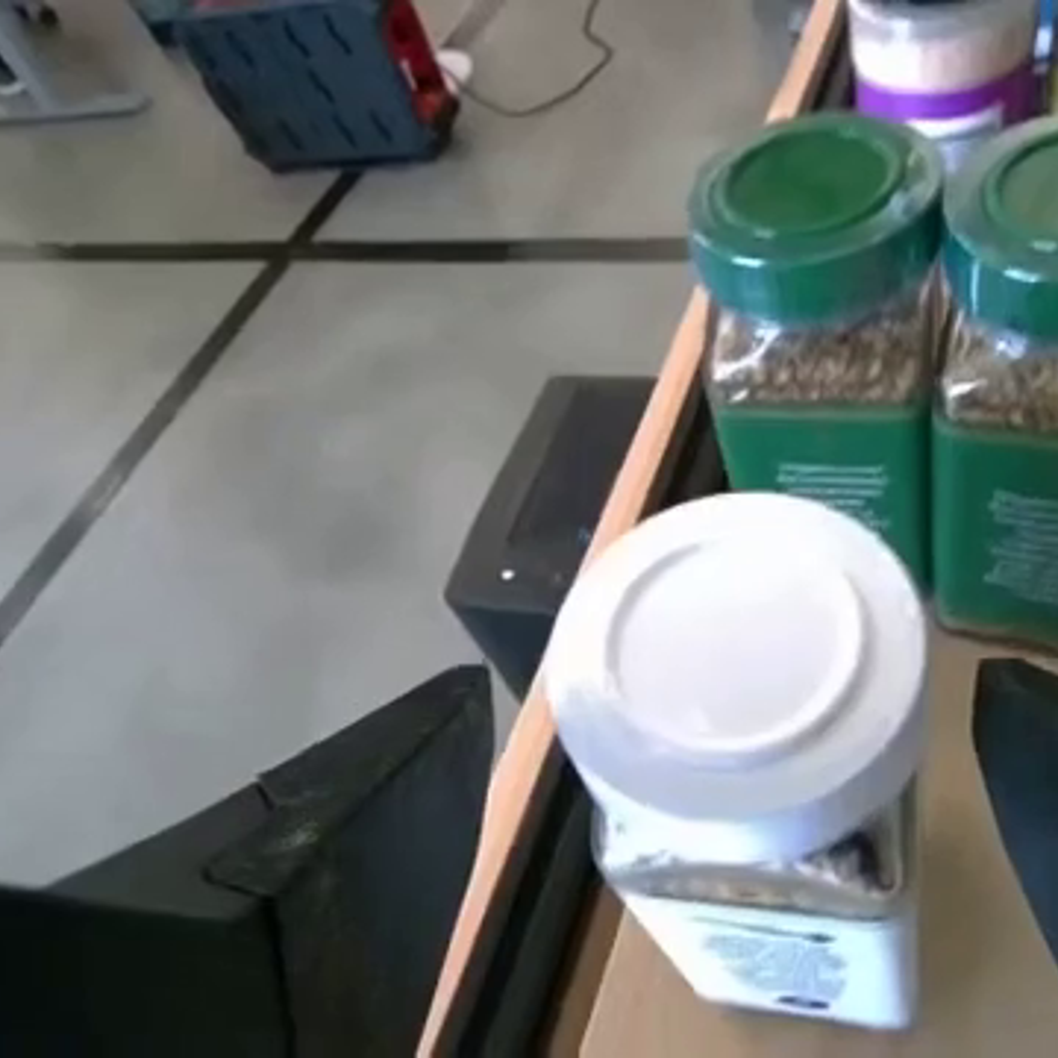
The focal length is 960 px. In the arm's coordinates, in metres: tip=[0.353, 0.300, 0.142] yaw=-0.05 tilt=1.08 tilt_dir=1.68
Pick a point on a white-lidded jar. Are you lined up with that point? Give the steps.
White-lidded jar: pixel (742, 747)
Spot straight below the gripper: (740, 703)
Error right in the image ≈ 0.000 m
Error up in the image ≈ -0.009 m
Image right, in the arm's axes = (cos(yaw), sin(yaw)) = (cos(-0.05), sin(-0.05)) = (0.999, -0.050)
Image up, in the arm's axes = (-sin(yaw), cos(yaw)) = (0.050, 0.999)
Move = error right × image right + error up × image up = 0.000 × (0.999, -0.050) + (-0.009) × (0.050, 0.999) = (0.000, -0.009) m
New position = tip + move = (0.353, 0.300) + (0.000, -0.009) = (0.353, 0.291) m
Length of the move = √(0.000² + (-0.009)²) = 0.009 m
Lined up (within 0.02 m)? 0.009 < 0.02, so yes
